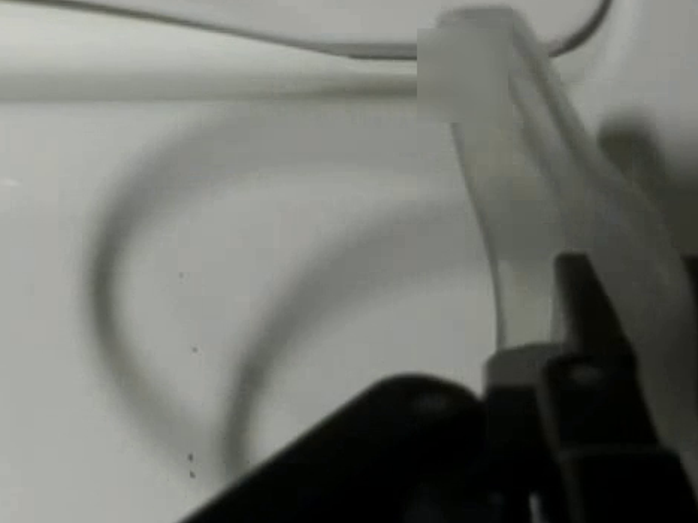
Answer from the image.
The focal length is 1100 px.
What depth does the camera see the point at (54, 178) at in cm? Digits only. Answer: 27.6
depth check: the point at (247, 111) vs the point at (553, 443), which is farther Answer: point at (247, 111)
Guess how far the point at (78, 177) is from the lens. Answer in cm. Digits only. Answer: 27.7
Find the depth of the point at (455, 281). Answer in cm. Digits only. Answer: 31.3
Estimate the camera's range to the point at (371, 168). Answer in cm. Digits only. Answer: 29.5
Tell me how far into the scene the point at (449, 244) sits, measured from the camera. Answer in cm. Digits only. Answer: 30.8
Tell me how far it is between the point at (78, 177) and the point at (455, 281). Answer in cm. Digits only. Answer: 10.7
